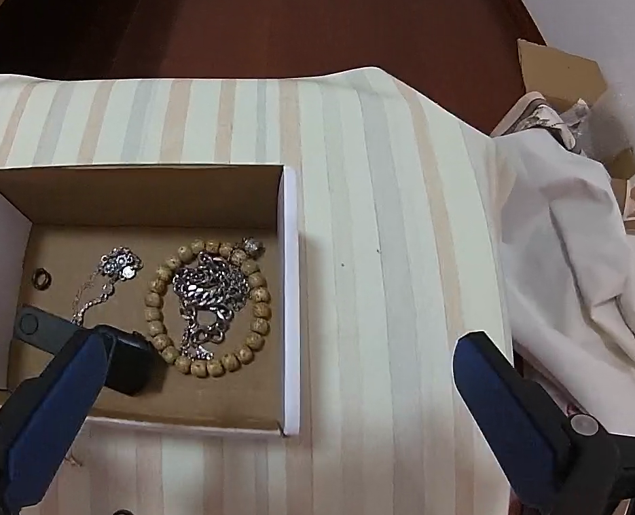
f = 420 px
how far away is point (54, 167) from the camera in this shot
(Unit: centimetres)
17.6 centimeters.
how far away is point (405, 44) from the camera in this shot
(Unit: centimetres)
94.8 centimeters.
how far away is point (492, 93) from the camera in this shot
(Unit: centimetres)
93.1 centimeters.
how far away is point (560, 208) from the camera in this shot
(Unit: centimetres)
56.5 centimeters.
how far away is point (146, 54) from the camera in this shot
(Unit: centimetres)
84.7 centimeters.
